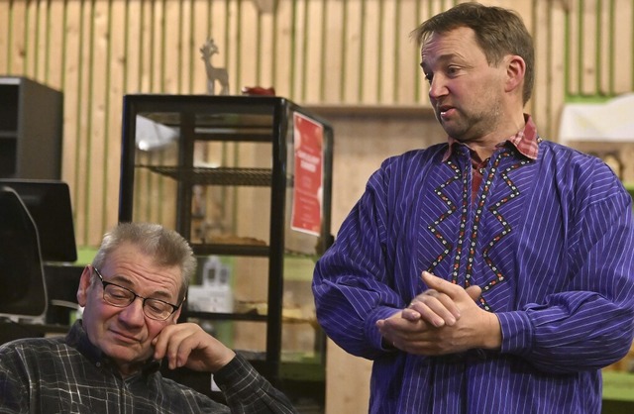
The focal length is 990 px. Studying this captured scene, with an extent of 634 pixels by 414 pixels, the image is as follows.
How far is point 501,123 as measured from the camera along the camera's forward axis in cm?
201

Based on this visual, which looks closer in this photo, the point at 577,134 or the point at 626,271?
the point at 626,271

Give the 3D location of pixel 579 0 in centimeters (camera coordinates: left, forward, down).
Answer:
(-171, 645, -135)

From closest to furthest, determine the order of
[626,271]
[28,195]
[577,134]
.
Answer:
1. [626,271]
2. [28,195]
3. [577,134]

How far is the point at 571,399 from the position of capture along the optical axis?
1.85m

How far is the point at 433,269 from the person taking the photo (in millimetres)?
1933

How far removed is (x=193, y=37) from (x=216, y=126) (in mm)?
2848

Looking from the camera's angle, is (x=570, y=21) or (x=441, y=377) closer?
(x=441, y=377)

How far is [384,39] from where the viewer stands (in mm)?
6625

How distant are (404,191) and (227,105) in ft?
6.95

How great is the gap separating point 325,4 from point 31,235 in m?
3.62

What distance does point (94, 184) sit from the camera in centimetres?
684

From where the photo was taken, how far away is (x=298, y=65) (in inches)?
263

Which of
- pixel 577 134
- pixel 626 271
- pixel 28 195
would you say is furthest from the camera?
pixel 577 134

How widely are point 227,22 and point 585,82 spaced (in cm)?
244

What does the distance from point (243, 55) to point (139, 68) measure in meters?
0.76

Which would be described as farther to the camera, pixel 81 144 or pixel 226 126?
pixel 81 144

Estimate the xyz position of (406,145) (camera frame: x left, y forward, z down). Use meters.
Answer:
(-0.60, 6.60, -0.41)

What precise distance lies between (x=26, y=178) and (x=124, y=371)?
454 centimetres

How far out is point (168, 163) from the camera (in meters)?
4.17

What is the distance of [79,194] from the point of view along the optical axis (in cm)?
685

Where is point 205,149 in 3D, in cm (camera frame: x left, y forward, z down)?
(47, 420, -25)

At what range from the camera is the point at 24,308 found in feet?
11.8
